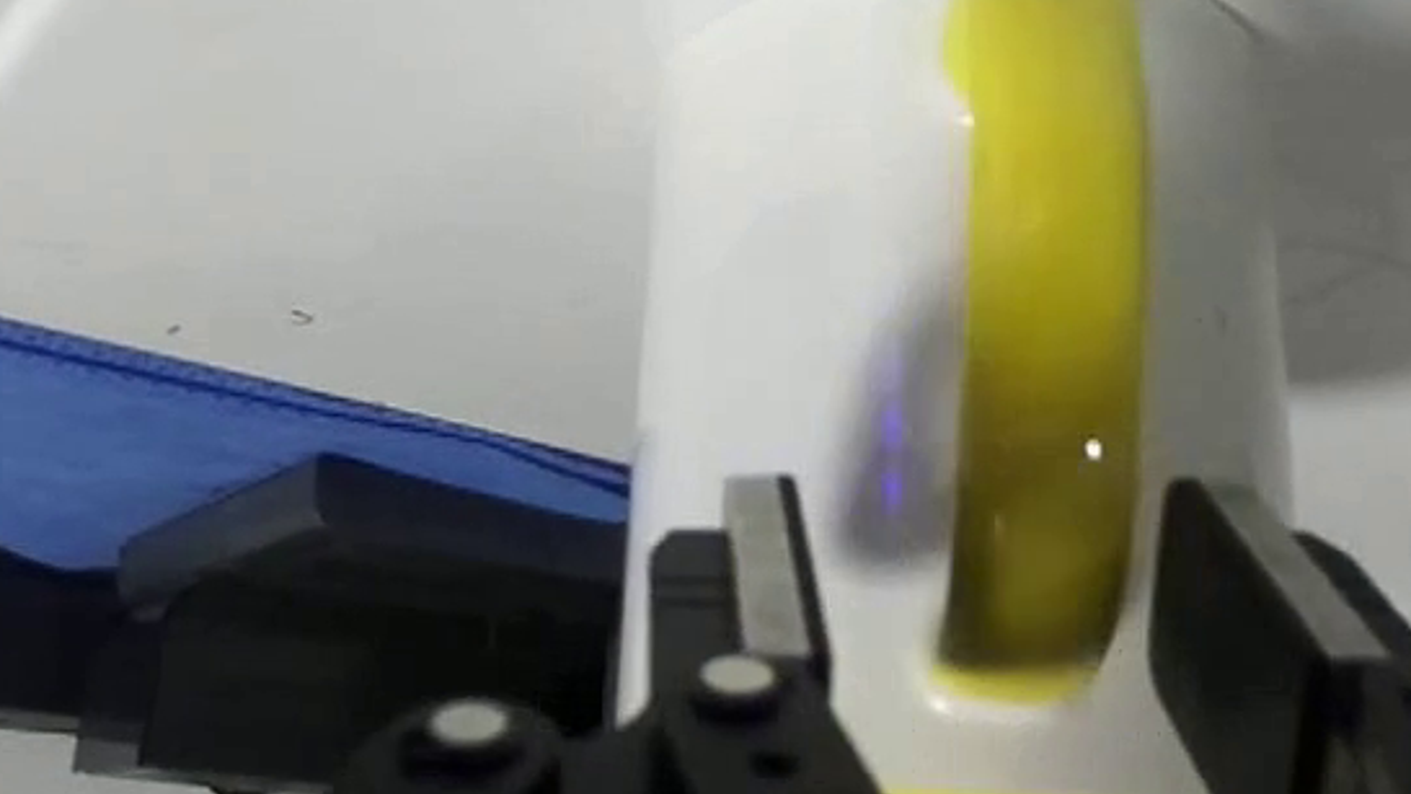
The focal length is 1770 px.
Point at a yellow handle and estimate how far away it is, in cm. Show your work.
Location: (1045, 303)
Edge pixels: (962, 316), (1146, 317)
Apparent size = sqrt((1146 - 962)^2 + (317 - 316)^2) = 184 px
Actual size: about 1.7 cm
Distance = focal length * actual size / apparent size = 1770 * 1.7 / 184 = 16.4 cm
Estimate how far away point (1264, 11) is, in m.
0.214
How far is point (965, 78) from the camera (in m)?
0.173
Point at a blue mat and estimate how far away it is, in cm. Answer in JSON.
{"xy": [177, 433], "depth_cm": 43.8}
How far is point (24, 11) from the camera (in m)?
0.239
